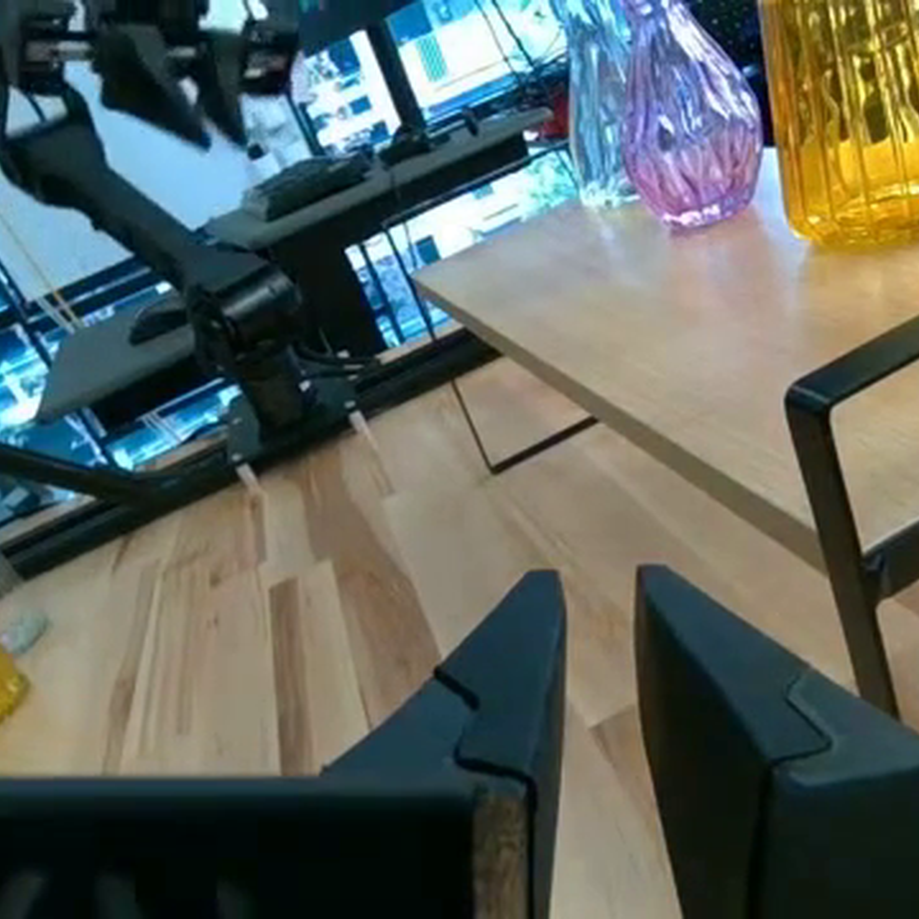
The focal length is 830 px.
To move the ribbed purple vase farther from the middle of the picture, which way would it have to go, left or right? Right
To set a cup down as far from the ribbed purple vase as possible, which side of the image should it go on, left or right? Left
